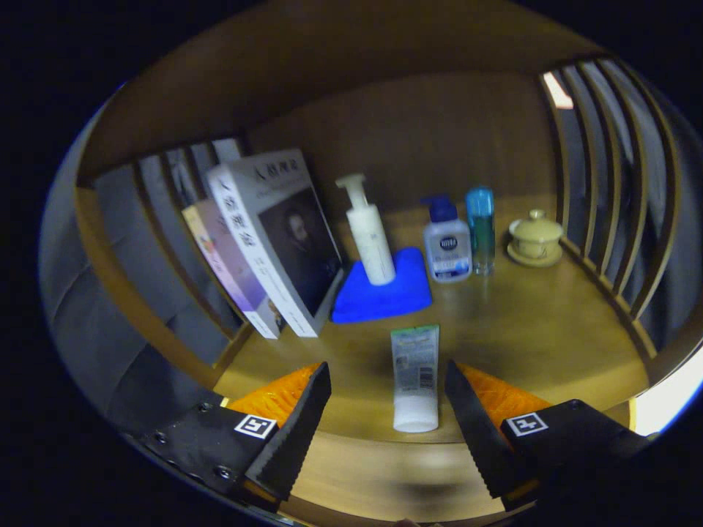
**What distance is the white squeeze tube at (414, 377) from the camera at? No need to be exact.**
19 centimeters

**Find the depth of the point at (469, 256). No need to be exact.**
29 centimeters

**Is it more than 20 centimeters from the camera to the tall blue bottle at (480, 228)? (Y/N)**
Y

